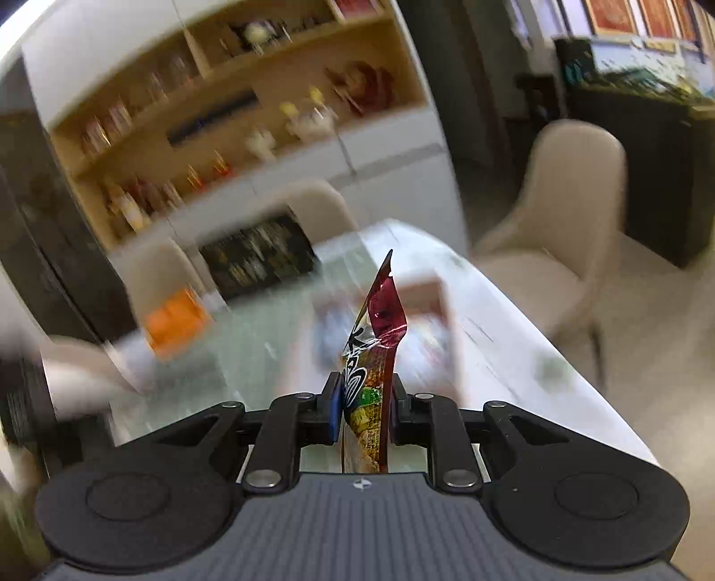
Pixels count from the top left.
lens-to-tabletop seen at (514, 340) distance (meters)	0.35
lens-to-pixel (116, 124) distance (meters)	1.12
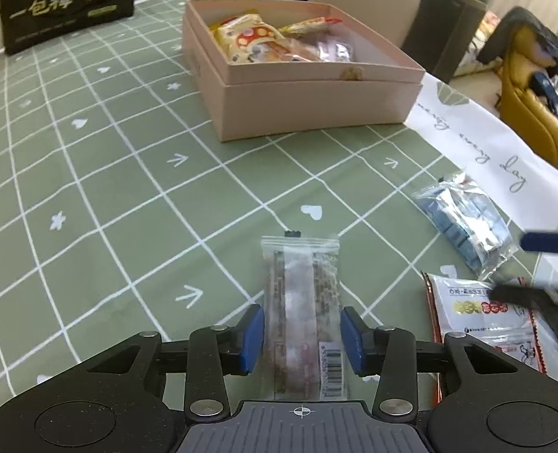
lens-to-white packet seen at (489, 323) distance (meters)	0.17
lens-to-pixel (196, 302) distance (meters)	0.17
